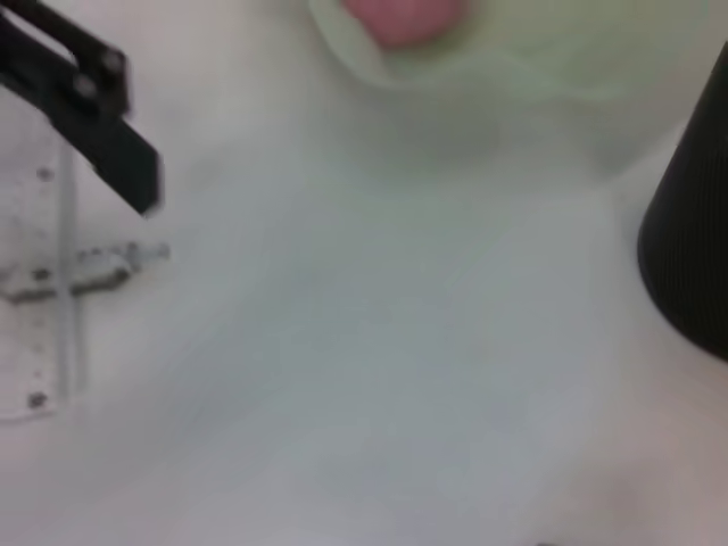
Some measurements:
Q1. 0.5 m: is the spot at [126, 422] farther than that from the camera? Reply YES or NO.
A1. NO

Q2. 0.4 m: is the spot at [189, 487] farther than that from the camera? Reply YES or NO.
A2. NO

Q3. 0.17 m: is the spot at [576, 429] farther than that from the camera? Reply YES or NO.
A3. YES

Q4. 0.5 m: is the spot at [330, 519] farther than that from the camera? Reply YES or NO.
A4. NO

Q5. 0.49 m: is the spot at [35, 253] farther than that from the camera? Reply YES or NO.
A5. NO

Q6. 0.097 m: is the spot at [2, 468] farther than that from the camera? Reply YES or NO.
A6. YES

